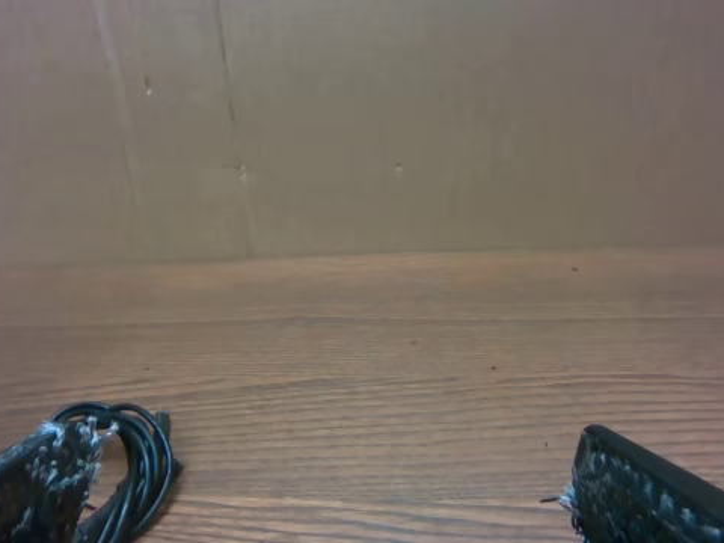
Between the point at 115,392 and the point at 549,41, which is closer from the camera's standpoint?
the point at 115,392

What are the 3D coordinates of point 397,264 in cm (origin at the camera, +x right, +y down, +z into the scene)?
(4.2, -0.8, 60.0)

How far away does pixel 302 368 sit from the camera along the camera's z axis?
16.63 inches

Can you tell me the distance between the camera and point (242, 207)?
619 mm

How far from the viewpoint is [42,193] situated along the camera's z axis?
0.624m

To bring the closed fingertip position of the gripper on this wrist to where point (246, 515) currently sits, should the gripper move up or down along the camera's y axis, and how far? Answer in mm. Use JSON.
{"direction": "down", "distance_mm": 113}

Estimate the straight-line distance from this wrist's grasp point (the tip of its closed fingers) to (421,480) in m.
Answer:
0.241

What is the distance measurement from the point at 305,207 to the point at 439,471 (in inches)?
15.12

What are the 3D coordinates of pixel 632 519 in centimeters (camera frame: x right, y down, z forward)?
(4.4, 4.0, 8.1)

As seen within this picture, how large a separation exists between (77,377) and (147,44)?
14.82 inches

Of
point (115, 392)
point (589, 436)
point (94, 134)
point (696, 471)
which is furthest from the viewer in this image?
point (94, 134)

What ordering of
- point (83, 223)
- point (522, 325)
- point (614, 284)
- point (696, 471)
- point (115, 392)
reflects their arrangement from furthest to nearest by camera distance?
point (83, 223) → point (614, 284) → point (522, 325) → point (115, 392) → point (696, 471)

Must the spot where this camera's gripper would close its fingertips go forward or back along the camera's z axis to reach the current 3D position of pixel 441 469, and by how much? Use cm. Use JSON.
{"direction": "forward", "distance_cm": 22.3}

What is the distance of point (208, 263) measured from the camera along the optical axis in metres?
0.639

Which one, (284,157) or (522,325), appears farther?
(284,157)

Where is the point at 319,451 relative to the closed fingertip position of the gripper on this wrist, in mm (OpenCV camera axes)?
(-25, 90, 241)

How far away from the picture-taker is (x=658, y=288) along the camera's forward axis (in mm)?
510

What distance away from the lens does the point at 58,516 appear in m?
0.081

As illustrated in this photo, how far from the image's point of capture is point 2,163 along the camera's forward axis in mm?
610

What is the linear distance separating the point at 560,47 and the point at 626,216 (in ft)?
0.707

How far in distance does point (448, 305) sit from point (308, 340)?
0.487 feet

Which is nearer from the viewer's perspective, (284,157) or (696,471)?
(696,471)

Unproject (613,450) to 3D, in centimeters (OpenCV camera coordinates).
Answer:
(4.3, 3.1, 8.6)

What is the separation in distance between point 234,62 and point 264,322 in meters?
0.299

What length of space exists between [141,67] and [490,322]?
19.05 inches

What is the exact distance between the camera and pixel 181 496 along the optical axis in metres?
0.307

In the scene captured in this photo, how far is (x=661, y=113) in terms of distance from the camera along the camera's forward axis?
55.2 centimetres
